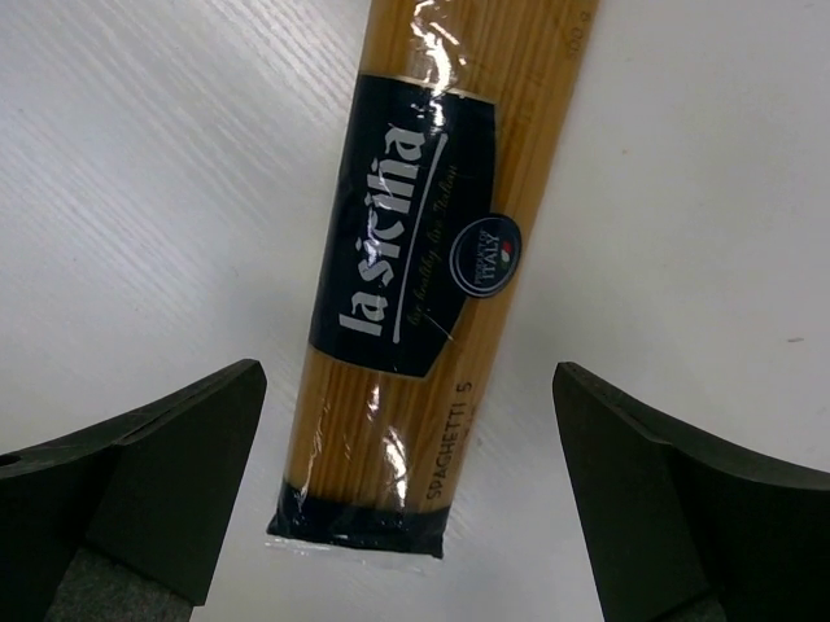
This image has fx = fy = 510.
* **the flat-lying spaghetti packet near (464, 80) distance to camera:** 16.5 cm
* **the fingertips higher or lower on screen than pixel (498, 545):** higher
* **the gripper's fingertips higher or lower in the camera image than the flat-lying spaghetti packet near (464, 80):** lower
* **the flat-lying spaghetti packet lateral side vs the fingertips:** right
